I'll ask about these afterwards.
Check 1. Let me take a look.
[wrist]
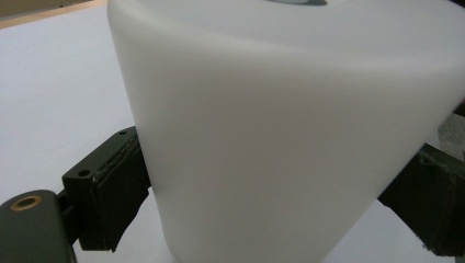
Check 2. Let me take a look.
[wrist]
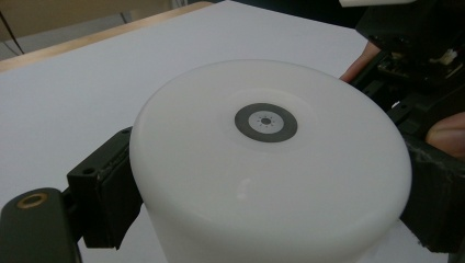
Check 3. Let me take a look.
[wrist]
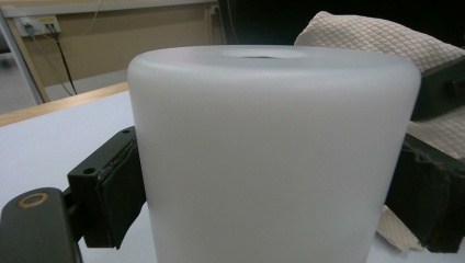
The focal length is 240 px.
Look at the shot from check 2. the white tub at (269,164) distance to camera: 0.058 m.
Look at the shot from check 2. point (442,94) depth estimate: 0.121 m.
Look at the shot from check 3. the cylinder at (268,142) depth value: 0.046 m.
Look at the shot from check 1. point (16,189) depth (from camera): 0.147 m.
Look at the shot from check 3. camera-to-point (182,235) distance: 0.064 m.
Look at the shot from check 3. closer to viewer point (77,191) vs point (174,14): Point (77,191).
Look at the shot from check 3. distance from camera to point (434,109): 0.132 m.
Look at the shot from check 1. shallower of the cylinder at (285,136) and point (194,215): The cylinder at (285,136).
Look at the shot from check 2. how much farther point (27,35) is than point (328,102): 1.065 m.
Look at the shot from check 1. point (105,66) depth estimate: 0.259 m.
